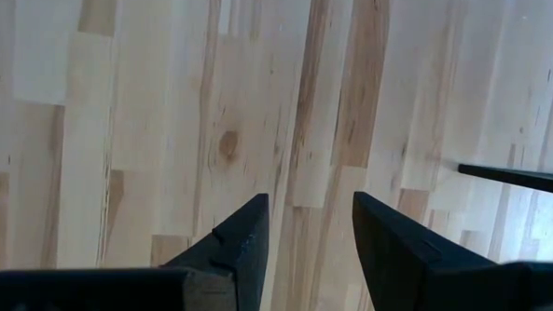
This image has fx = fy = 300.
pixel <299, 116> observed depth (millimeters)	318
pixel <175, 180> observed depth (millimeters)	309
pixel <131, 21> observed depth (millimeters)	286
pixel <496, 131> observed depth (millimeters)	350
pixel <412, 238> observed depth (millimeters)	70
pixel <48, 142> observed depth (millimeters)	289
